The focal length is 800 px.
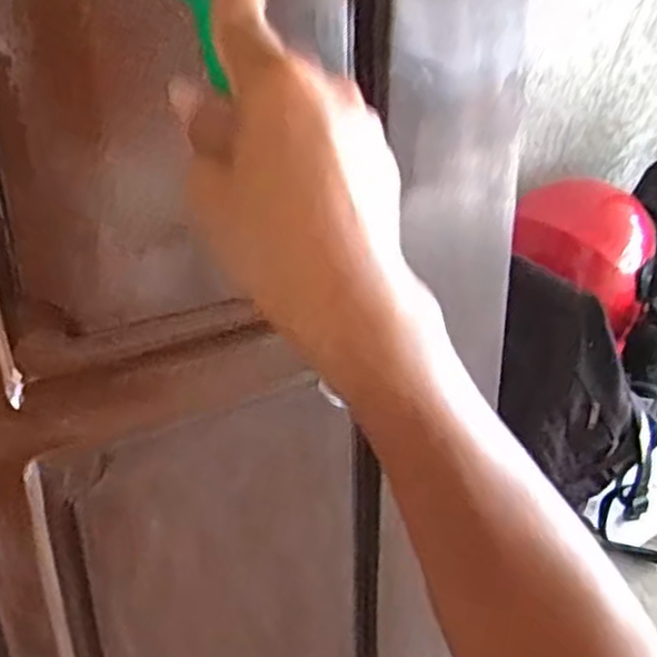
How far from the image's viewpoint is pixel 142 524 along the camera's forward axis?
49.9 centimetres

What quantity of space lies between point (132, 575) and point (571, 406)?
68.0 centimetres

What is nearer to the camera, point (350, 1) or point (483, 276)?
point (350, 1)

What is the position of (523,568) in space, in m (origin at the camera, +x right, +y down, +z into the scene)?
(0.073, 0.090, 0.291)

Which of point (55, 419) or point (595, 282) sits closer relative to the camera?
point (55, 419)

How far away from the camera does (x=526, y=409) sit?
1.066 metres

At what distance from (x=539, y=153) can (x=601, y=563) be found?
1146 mm

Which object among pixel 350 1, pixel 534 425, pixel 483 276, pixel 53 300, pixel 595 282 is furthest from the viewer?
pixel 595 282

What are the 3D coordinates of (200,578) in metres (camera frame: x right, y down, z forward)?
(-0.087, 0.170, 0.539)

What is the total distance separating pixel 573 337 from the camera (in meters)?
1.010

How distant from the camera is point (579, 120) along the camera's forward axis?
1405 mm

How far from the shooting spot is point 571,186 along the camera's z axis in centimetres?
133.4

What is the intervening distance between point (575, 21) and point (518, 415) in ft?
2.109

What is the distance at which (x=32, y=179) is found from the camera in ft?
1.319

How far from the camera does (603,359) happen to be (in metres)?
0.998

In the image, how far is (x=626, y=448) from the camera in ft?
3.692

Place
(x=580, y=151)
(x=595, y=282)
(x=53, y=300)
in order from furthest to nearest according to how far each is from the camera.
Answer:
(x=580, y=151) > (x=595, y=282) > (x=53, y=300)

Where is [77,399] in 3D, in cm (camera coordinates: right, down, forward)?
(-13.9, 4.0, 45.2)

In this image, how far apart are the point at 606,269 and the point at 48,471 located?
101.7 cm

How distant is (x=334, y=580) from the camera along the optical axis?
0.625 metres

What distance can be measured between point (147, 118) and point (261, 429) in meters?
0.208

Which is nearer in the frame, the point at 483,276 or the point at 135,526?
the point at 135,526

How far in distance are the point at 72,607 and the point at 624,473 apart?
91.7 cm
